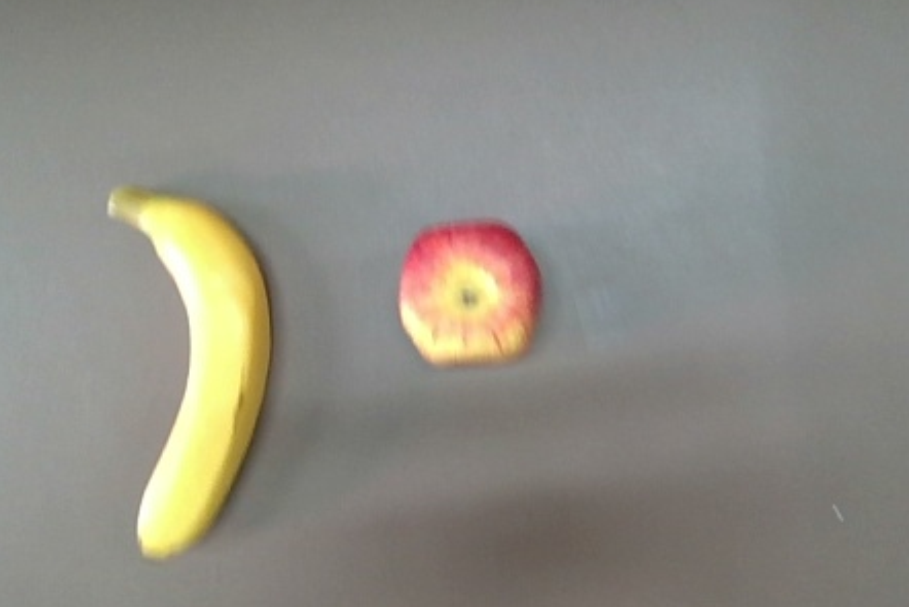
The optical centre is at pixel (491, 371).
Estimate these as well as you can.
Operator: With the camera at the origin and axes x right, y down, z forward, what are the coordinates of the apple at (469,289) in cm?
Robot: (-1.0, -3.7, 36.2)
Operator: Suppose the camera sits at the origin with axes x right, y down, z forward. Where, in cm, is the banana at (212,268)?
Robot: (-13.6, -5.0, 38.9)
